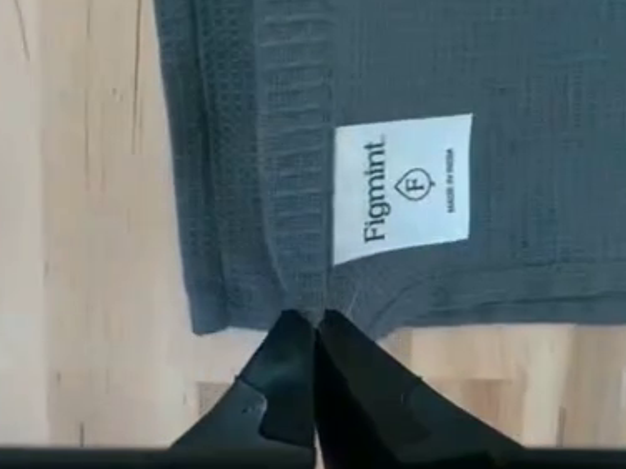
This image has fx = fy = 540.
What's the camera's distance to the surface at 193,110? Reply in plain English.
The surface at 193,110 has a depth from the camera of 16.2 cm.

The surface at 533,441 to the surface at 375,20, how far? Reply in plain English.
Going straight from the surface at 533,441 to the surface at 375,20 covers 15.8 cm.

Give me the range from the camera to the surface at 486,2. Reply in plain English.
The depth of the surface at 486,2 is 16.9 cm.

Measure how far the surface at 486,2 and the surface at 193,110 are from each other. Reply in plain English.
Measured in 3D, the distance from the surface at 486,2 to the surface at 193,110 is 9.5 cm.

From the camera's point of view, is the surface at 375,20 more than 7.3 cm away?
yep

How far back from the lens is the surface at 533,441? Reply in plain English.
In camera coordinates, the surface at 533,441 has a depth of 20.3 cm.

